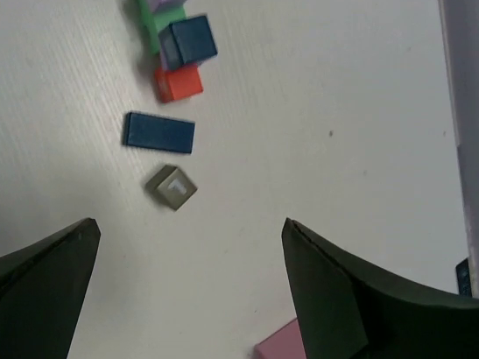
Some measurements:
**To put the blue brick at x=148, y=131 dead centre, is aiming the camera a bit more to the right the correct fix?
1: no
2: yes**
1

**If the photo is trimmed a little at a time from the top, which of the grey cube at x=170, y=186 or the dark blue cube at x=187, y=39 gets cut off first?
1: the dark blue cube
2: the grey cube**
1

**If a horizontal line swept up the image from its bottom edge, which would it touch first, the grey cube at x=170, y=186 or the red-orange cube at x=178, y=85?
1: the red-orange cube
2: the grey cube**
2

